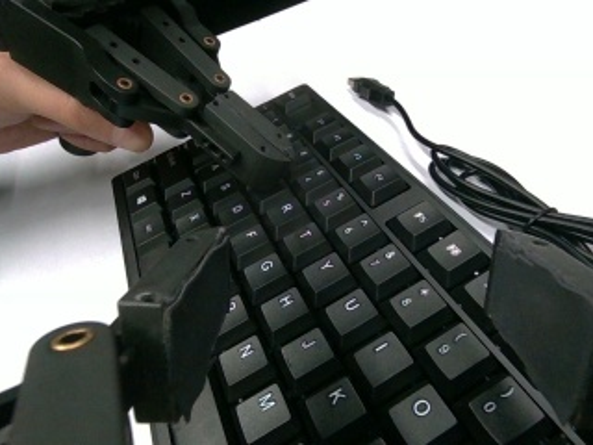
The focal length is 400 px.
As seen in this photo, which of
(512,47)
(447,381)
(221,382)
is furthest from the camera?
(512,47)

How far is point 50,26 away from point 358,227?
13.5 cm

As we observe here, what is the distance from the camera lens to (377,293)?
13.6 cm

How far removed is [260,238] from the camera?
16.7 cm

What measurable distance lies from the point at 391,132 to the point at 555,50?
123 mm

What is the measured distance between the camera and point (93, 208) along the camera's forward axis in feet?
0.792

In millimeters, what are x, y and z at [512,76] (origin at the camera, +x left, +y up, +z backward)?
(-130, 88, -234)

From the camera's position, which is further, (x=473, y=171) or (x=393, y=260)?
(x=473, y=171)

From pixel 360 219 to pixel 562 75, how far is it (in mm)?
169

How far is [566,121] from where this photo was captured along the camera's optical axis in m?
0.198

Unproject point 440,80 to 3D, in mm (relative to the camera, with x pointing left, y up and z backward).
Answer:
(-91, 90, -250)

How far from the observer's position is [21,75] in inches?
6.71

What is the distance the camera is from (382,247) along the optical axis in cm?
15.0

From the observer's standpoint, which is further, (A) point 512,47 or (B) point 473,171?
(A) point 512,47

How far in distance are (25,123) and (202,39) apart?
10.6 centimetres

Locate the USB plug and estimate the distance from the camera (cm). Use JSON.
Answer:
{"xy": [371, 89], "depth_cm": 24.2}

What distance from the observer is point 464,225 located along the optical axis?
0.476ft

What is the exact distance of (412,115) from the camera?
0.762ft
